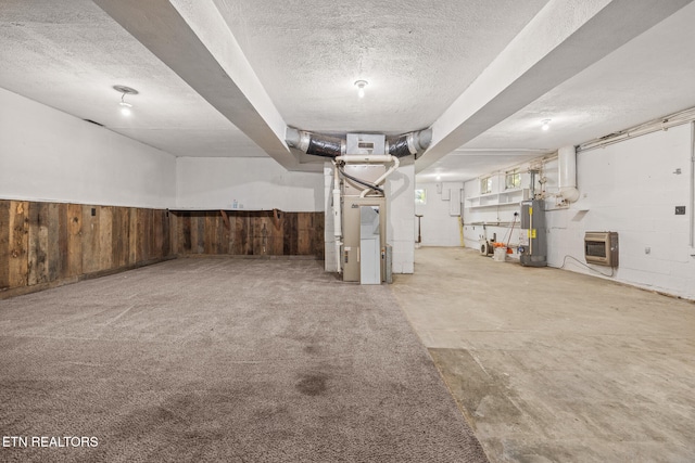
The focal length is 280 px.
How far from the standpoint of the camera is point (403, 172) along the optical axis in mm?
5180

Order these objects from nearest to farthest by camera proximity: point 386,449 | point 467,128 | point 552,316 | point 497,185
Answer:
point 386,449 → point 552,316 → point 467,128 → point 497,185

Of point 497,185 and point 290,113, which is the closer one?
point 290,113

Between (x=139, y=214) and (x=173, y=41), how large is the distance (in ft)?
16.1

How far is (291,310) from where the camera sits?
2922mm

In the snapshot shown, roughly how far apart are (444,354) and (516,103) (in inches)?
104

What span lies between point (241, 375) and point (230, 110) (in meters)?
2.77

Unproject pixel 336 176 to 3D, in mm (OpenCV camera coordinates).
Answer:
(-194, -940, 4750)

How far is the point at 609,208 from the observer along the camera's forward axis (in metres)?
4.77

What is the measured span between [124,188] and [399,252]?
5351mm

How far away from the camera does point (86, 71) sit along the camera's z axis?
2.92 meters

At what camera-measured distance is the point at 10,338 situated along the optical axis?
85.7 inches

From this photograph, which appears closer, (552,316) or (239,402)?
(239,402)

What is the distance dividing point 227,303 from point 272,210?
158 inches

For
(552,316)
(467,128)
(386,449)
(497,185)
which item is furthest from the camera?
(497,185)

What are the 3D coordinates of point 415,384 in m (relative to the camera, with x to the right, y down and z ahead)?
(0.39, 0.87, 1.60)

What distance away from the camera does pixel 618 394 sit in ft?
5.09

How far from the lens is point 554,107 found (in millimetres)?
3680

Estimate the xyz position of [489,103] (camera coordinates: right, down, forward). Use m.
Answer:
(1.46, -1.32, 2.88)

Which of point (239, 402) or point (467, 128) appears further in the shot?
point (467, 128)

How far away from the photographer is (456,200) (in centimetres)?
1028

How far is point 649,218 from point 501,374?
14.3 feet

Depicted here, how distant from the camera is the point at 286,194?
277 inches
